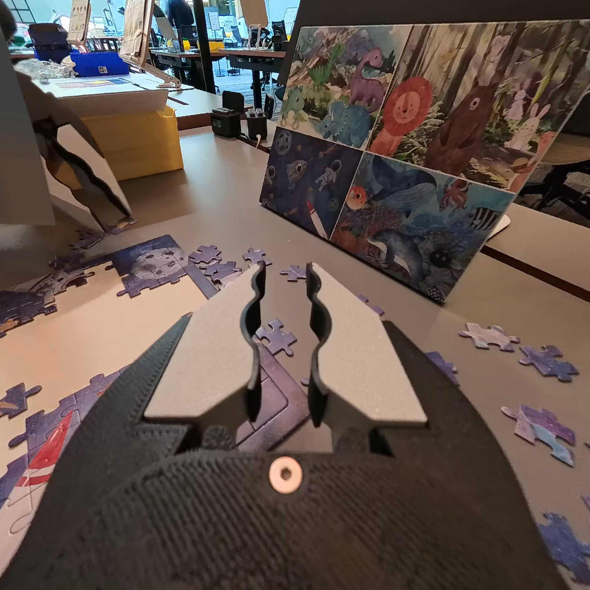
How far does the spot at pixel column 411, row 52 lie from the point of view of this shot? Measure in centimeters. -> Roughly 25.5 cm.
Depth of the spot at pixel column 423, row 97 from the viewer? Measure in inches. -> Roughly 10.1 in.
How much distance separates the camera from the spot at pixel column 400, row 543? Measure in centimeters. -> Roughly 4.4 cm.
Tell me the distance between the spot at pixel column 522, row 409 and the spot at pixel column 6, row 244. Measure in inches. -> Roughly 23.1 in.
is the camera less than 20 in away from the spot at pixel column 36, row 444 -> Yes.
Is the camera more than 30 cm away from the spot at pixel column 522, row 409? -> No.
